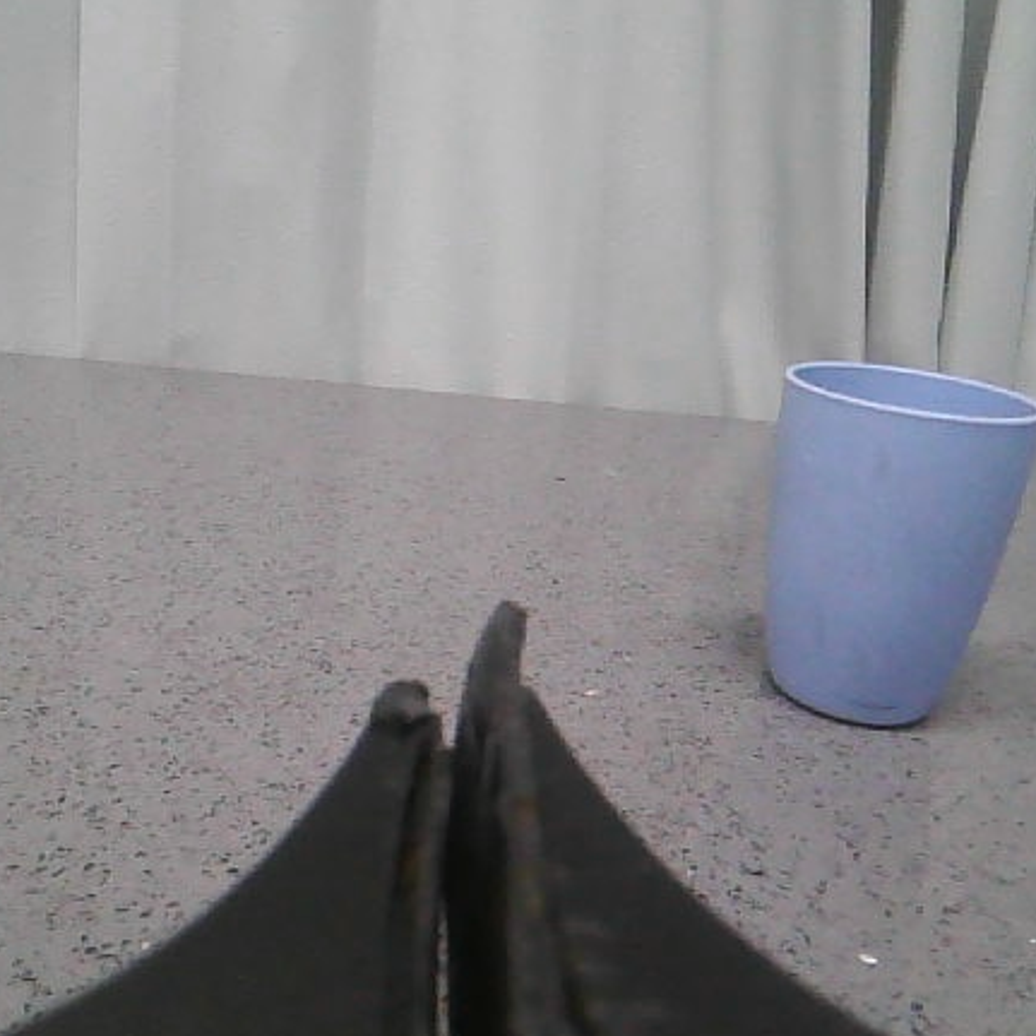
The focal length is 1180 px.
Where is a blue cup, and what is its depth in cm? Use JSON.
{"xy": [897, 462], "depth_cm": 34.3}
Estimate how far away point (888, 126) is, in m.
0.747
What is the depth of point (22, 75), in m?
0.709
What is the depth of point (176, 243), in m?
0.747
